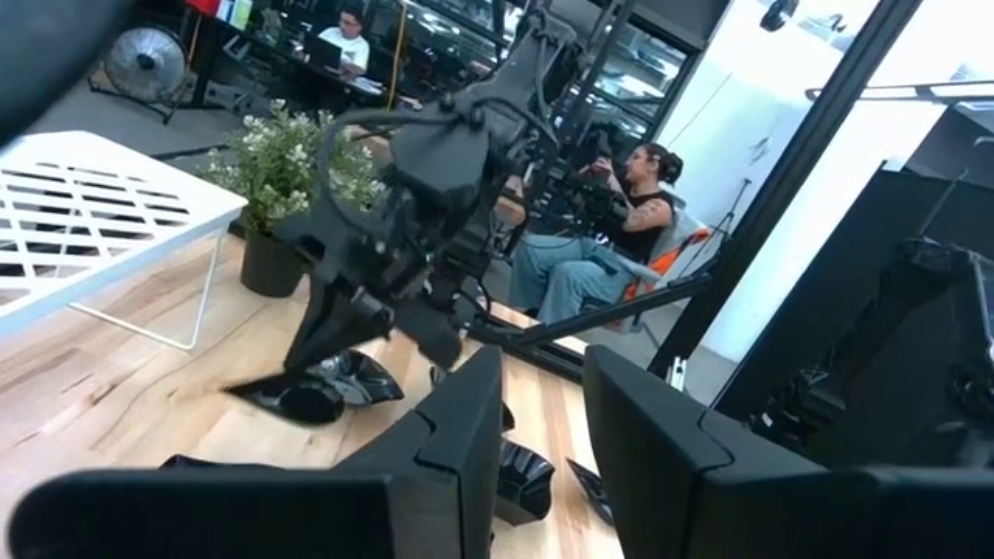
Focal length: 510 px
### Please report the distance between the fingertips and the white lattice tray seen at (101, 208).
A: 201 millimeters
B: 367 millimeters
B: 367 millimeters

